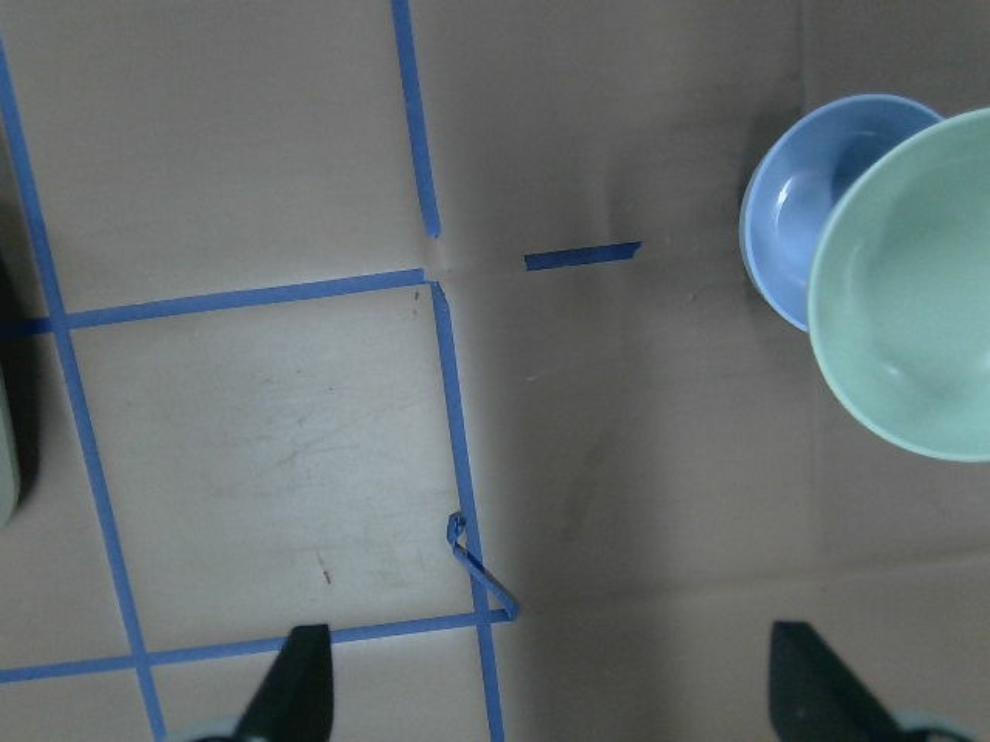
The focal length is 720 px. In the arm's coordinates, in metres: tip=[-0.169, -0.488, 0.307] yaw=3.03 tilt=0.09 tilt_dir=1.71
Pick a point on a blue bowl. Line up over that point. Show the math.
Blue bowl: at (837, 142)
Going straight down, the gripper lands at: (507, 370)
Gap right in the picture ≈ 0.195 m
Gap up in the picture ≈ 0.138 m
Picture right, in the arm's axes = (cos(yaw), sin(yaw)) = (cos(3.03), sin(3.03)) = (-0.994, 0.111)
Picture up, in the arm's axes = (-sin(yaw), cos(yaw)) = (-0.111, -0.994)
Move = gap right × picture right + gap up × picture up = 0.195 × (-0.994, 0.111) + 0.138 × (-0.111, -0.994) = (-0.209, -0.116) m
Target = tip + move = (-0.169, -0.488) + (-0.209, -0.116) = (-0.378, -0.604) m
Distance to move = √((-0.209)² + (-0.116)²) = 0.239 m
Already lined up (within 0.02 m)? 0.239 ≥ 0.02, so no
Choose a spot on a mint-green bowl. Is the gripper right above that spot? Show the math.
Mint-green bowl: at (899, 286)
Going straight down, the gripper lands at: (507, 370)
Gap right in the picture ≈ 0.186 m
Gap up in the picture ≈ 0.060 m
Picture right, in the arm's axes = (cos(yaw), sin(yaw)) = (cos(3.03), sin(3.03)) = (-0.994, 0.111)
Picture up, in the arm's axes = (-sin(yaw), cos(yaw)) = (-0.111, -0.994)
Move = gap right × picture right + gap up × picture up = 0.186 × (-0.994, 0.111) + 0.060 × (-0.111, -0.994) = (-0.192, -0.039) m
Target = tip + move = (-0.169, -0.488) + (-0.192, -0.039) = (-0.361, -0.527) m
Distance to move = √((-0.192)² + (-0.039)²) = 0.196 m
Lined up (within 0.02 m)? 0.196 ≥ 0.02, so no
